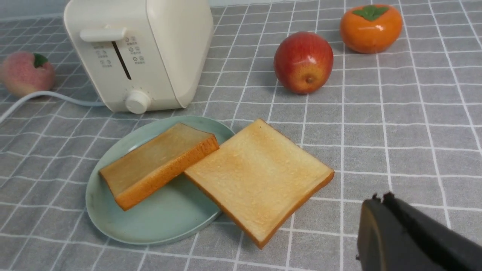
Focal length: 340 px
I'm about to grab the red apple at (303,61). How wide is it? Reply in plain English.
The red apple at (303,61): about 0.079 meters.
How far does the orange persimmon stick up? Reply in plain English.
I'd say 0.056 meters.
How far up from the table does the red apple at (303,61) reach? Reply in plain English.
Its top is 0.075 meters up.
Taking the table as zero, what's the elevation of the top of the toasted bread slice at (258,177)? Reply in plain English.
Its top is 0.045 meters up.
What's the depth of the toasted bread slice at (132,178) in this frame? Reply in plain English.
Roughly 0.350 meters.
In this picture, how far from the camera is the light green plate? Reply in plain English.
Around 0.377 meters.
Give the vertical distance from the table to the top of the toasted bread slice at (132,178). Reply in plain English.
Its top is 0.064 meters up.
